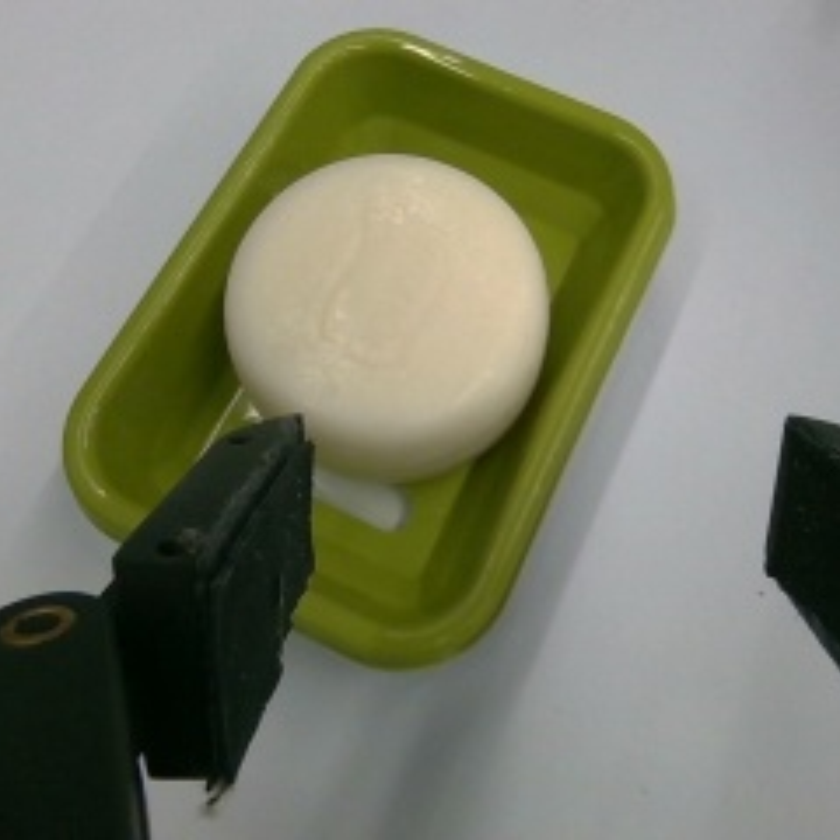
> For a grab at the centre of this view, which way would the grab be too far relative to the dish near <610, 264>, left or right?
left
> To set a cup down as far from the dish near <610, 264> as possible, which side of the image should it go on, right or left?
left
